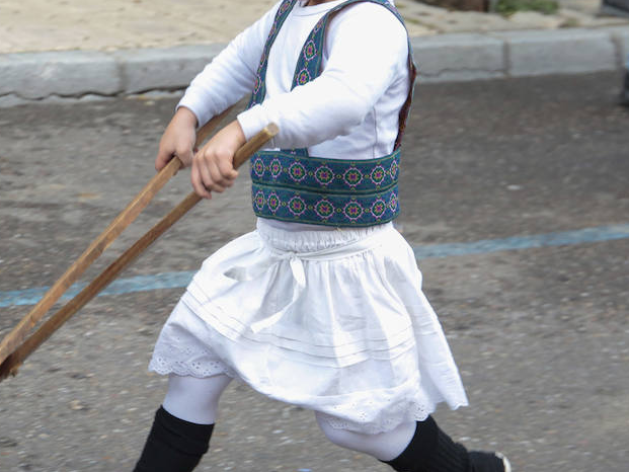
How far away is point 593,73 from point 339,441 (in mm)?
5156

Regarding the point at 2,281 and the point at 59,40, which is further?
the point at 59,40

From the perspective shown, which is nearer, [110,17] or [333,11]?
[333,11]

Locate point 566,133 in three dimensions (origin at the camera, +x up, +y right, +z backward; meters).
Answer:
(0.40, 0.98, -6.69)

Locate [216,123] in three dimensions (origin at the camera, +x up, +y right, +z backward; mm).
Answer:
(204, -177, -3027)

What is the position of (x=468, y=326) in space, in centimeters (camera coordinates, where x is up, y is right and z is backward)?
(-24, 40, -451)

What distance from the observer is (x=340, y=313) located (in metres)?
2.93

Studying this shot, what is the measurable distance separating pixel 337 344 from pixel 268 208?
0.28m

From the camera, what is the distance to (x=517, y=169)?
20.0 ft

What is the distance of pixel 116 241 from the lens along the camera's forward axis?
5.21 metres

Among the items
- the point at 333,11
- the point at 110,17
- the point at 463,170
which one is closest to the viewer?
the point at 333,11

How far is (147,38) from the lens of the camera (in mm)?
7000

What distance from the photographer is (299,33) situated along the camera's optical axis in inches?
115

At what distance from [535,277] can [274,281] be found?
2.09 m

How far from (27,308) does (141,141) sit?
1797mm

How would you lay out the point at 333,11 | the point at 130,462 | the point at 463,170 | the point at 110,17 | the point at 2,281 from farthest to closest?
1. the point at 110,17
2. the point at 463,170
3. the point at 2,281
4. the point at 130,462
5. the point at 333,11

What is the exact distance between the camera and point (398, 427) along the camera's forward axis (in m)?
3.00

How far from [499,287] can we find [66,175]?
1.57 meters

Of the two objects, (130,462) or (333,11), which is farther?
(130,462)

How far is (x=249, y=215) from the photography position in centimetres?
536

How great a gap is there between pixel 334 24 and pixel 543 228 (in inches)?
106

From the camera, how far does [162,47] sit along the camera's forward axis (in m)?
6.89

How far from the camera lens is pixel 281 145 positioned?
273 centimetres
